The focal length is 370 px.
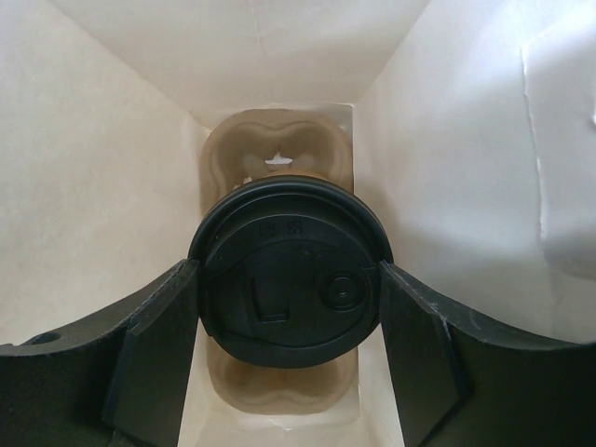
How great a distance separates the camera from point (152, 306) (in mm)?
97

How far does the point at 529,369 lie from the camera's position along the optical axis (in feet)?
0.175

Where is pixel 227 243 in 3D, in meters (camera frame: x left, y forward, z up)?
(0.026, 0.135, -0.007)

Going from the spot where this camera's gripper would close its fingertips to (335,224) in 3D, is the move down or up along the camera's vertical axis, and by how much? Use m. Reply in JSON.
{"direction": "up", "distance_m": 0.018}

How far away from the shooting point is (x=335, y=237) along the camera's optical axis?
5.35 inches

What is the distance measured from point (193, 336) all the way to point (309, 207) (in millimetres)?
63

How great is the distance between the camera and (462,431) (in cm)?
7.7

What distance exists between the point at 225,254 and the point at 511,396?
101 millimetres

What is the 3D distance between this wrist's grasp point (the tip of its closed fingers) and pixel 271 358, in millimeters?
38

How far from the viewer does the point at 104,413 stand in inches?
2.79

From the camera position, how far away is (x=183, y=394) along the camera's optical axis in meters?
0.121

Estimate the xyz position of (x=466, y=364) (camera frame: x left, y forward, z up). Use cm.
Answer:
(-3.4, 7.3, -2.8)

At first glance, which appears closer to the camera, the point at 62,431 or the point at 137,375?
the point at 62,431

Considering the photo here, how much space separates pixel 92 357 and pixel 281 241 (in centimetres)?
7.8

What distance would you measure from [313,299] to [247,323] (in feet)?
0.092

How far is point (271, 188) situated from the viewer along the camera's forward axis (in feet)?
0.458

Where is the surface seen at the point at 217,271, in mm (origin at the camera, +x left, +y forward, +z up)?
(31, 138, -17)

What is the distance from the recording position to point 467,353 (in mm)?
73

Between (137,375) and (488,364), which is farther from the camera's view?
(137,375)

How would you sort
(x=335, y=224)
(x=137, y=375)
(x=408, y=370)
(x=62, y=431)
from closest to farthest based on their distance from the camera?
(x=62, y=431), (x=137, y=375), (x=408, y=370), (x=335, y=224)

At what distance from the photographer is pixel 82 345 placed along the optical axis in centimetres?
6.5

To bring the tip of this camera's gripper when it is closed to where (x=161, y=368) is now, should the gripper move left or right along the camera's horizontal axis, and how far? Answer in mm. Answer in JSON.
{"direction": "left", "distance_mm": 35}

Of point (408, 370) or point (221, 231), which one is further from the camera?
point (221, 231)

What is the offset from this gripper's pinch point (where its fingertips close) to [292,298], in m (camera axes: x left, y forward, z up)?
(-0.001, -0.005, -0.011)

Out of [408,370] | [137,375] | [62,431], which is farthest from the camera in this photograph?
[408,370]

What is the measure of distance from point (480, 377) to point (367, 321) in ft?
0.270

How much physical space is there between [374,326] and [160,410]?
0.086m
